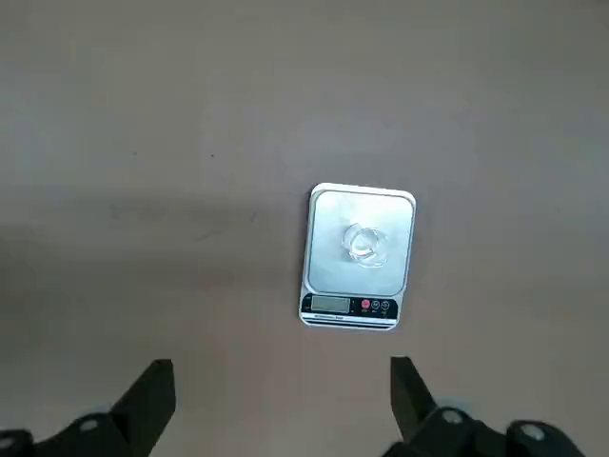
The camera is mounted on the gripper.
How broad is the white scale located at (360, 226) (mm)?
It's about 143 mm across.
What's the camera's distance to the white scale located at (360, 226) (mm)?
The white scale located at (360, 226) sits about 497 mm away.
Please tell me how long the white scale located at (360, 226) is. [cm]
I'd put the white scale located at (360, 226) at 20.2 cm.
